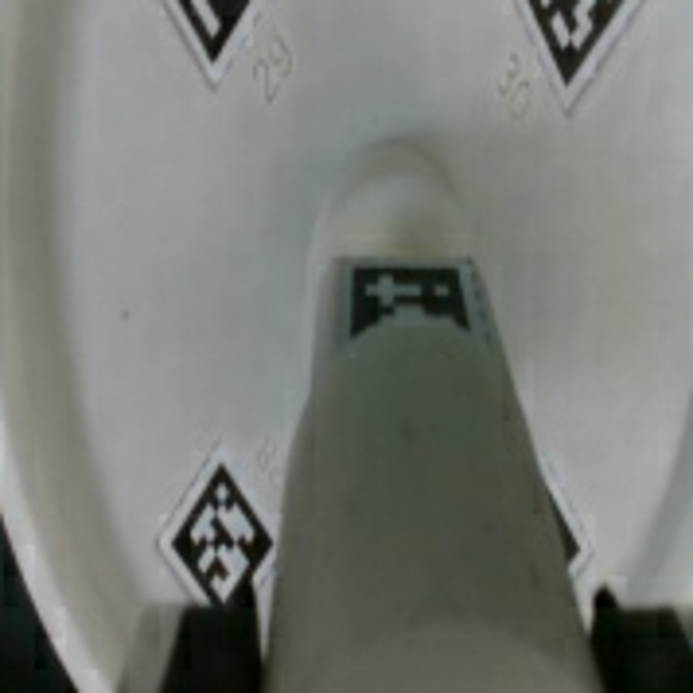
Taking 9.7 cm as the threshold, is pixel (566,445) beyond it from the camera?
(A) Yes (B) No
(A)

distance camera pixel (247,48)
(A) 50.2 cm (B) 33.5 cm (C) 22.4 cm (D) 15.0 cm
(D)

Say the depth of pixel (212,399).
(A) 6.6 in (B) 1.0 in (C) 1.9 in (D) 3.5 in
(A)

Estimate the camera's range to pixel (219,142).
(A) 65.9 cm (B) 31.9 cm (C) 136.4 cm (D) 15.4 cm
(D)

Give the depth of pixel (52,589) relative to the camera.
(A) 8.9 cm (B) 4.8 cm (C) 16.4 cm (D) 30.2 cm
(C)

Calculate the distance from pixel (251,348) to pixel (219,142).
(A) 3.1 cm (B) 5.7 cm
(A)

